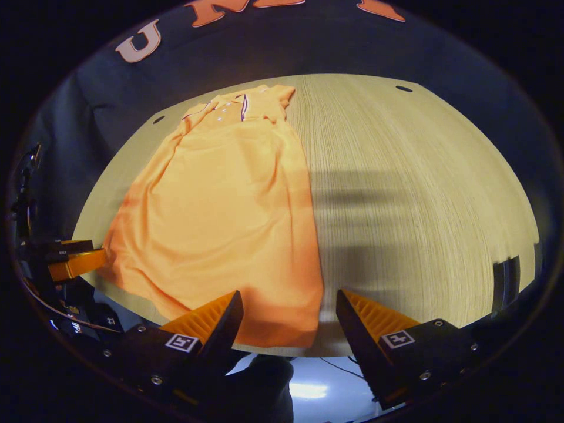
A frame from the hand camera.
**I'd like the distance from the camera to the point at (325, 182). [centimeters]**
Approximately 19.8 centimeters.

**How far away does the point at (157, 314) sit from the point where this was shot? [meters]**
0.139 meters or so.

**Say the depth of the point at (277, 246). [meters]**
Maybe 0.162 meters.

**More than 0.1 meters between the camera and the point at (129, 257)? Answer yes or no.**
Yes.

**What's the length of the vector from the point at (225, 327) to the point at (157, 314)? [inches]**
About 4.7 inches, straight-line.

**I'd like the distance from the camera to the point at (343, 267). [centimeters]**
That's 14.5 centimeters.

